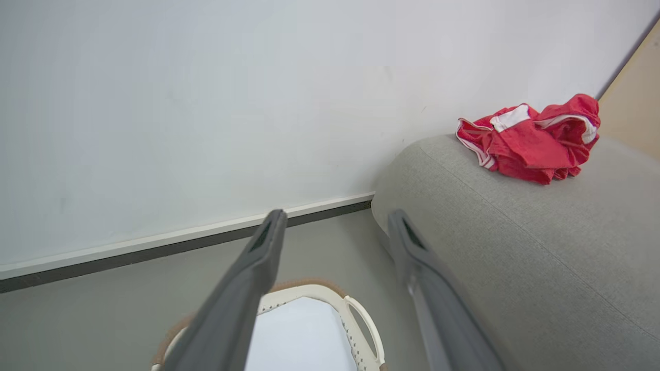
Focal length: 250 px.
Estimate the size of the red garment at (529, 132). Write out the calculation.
Physical size: about 15.0 cm
Edge pixels: (524, 104), (538, 182)
Size in pixels = sqrt((538 - 524)^2 + (182 - 104)^2) = 79 px
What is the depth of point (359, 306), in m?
0.413
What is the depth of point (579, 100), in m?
0.418
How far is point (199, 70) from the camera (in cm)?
39.5
